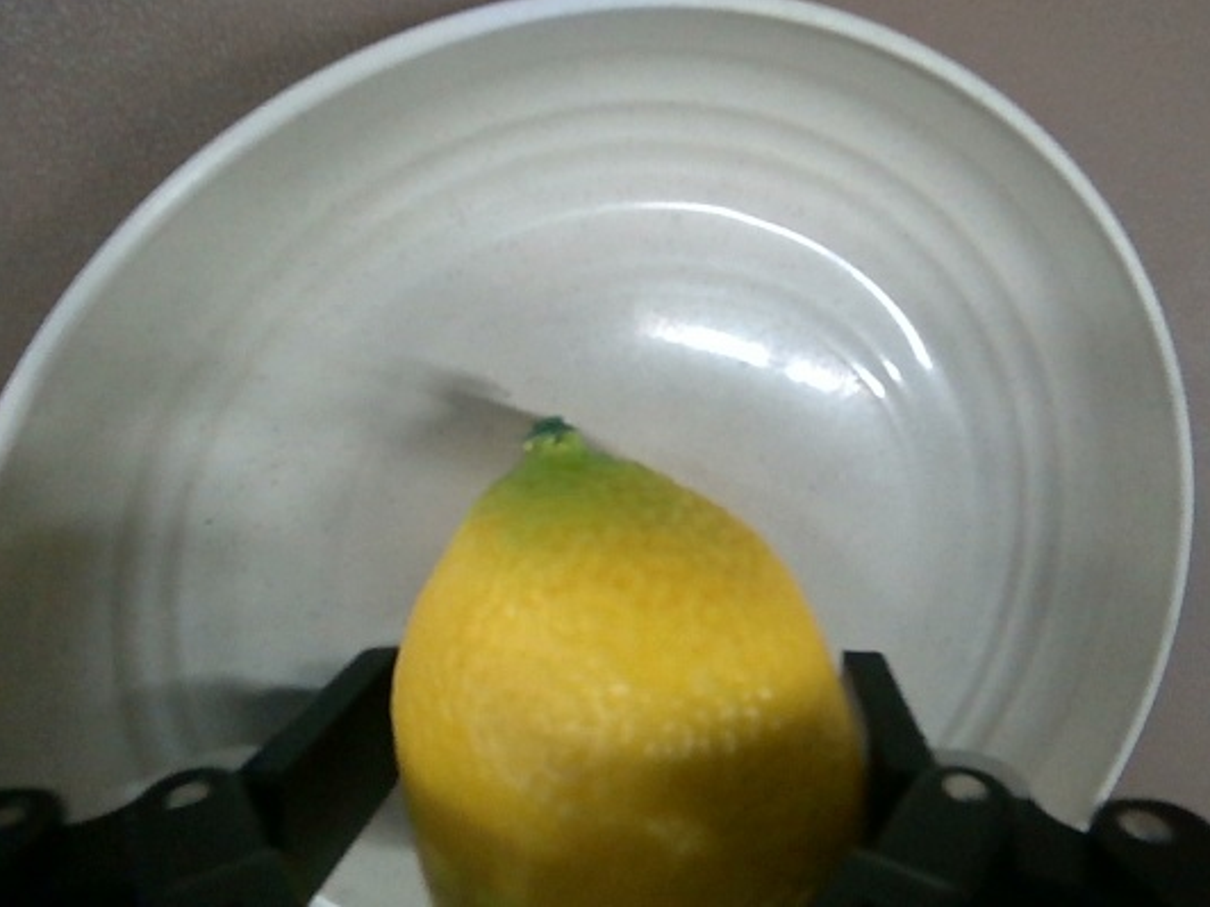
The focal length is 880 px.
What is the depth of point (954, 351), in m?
0.159
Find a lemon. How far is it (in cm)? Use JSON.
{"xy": [626, 678], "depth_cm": 9.7}
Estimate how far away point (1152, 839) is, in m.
0.098
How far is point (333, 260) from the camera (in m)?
0.121
